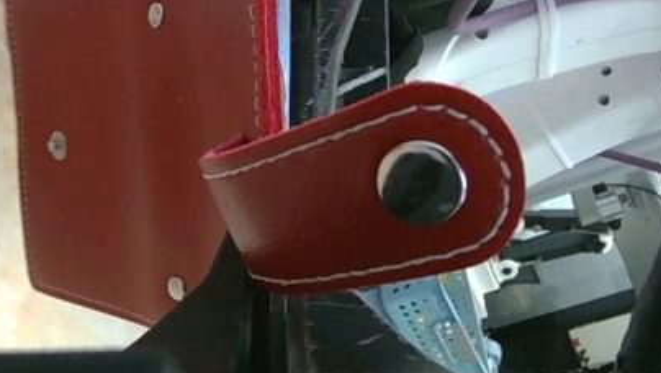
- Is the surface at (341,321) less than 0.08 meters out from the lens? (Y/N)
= N
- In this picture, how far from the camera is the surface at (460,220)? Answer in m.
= 0.091
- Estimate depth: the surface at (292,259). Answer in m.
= 0.101
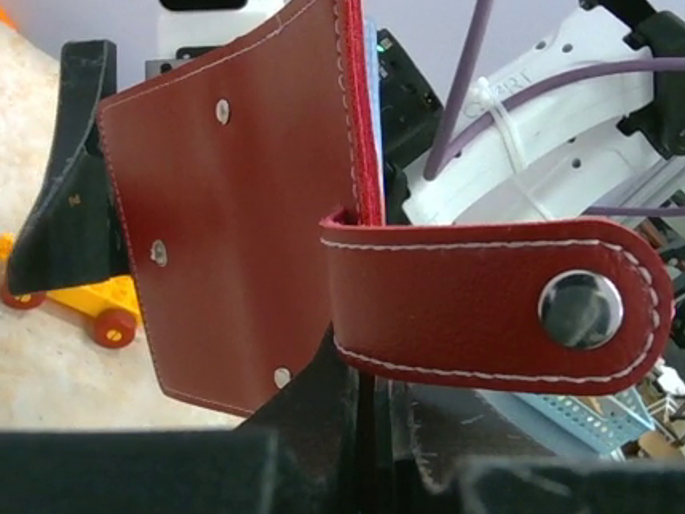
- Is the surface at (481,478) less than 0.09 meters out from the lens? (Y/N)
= Y
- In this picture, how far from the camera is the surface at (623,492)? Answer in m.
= 0.033
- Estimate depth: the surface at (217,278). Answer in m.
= 0.171
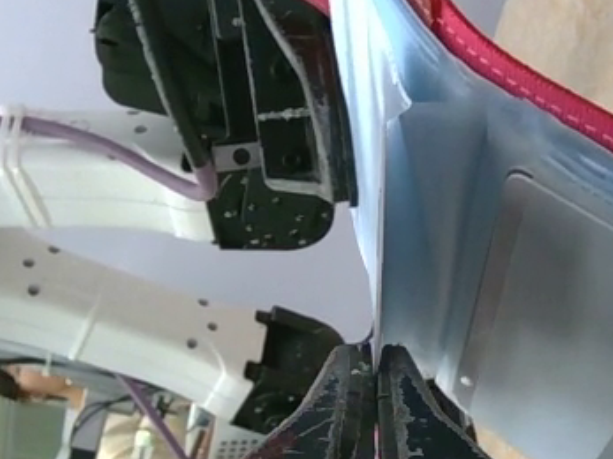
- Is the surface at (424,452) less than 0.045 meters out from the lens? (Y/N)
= N
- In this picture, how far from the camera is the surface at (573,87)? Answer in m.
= 0.456
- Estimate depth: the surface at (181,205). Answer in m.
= 0.401
